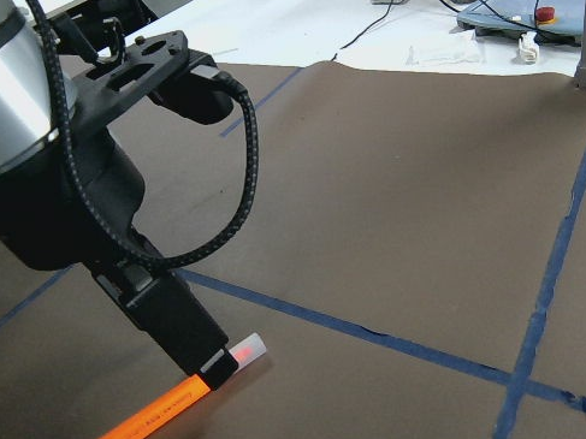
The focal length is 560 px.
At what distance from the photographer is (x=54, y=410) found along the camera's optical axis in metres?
0.40

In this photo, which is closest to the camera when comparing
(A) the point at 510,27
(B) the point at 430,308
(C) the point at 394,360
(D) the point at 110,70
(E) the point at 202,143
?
(D) the point at 110,70

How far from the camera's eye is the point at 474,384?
34.2 cm

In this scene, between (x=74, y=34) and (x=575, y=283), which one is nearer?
(x=74, y=34)

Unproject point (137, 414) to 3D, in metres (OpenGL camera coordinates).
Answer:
(-0.100, -0.125, -0.368)

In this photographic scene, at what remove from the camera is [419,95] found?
648 millimetres

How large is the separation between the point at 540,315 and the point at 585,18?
329mm

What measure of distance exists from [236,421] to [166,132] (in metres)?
0.45

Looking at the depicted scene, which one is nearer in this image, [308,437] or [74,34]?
[74,34]

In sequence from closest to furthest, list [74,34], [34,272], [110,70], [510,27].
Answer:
[74,34]
[110,70]
[34,272]
[510,27]

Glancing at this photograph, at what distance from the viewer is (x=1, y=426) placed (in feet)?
1.31

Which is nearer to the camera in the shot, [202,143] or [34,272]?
[34,272]

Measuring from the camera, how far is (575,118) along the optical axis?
1.772ft

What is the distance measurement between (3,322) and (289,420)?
0.28 metres

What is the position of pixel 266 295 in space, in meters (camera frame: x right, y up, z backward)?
(-0.021, -0.060, -0.444)

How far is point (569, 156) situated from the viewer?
0.49m

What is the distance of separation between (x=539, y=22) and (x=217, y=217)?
68.0cm

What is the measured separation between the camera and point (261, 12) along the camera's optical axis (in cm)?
138.6

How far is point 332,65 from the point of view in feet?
2.53

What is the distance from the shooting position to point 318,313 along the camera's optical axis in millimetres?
417

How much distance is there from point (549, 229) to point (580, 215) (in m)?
0.03

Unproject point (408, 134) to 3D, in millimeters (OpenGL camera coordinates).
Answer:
(123, 91, -586)

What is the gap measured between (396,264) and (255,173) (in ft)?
0.71
